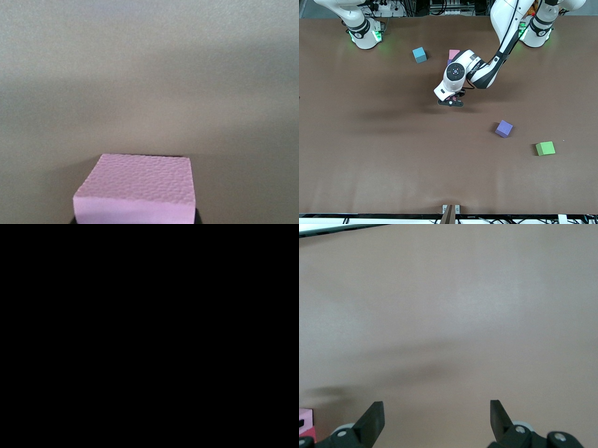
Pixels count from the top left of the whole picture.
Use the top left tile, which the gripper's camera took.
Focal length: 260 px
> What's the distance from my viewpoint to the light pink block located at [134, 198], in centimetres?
It's about 12.4 cm away.
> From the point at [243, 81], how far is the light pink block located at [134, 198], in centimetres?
The distance is about 10.0 cm.
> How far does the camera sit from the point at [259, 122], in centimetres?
Estimated at 17.4 cm.
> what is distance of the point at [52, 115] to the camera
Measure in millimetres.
About 165 mm.
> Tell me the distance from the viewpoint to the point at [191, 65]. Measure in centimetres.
I'd say 16.2 cm.
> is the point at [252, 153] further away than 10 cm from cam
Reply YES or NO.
YES
